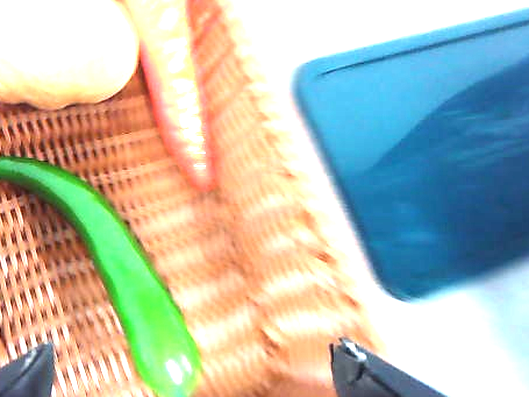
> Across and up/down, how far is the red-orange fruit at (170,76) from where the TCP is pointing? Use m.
The lateral and vertical move bringing the gripper in line with the red-orange fruit at (170,76) is 0.013 meters to the left and 0.061 meters up.
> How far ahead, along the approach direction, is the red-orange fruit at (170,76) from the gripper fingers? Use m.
The gripper's remaining advance to be level with the red-orange fruit at (170,76) is 0.168 meters.
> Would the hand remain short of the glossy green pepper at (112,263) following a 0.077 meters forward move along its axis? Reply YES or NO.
YES
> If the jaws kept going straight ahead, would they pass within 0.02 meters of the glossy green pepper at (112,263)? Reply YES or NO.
NO
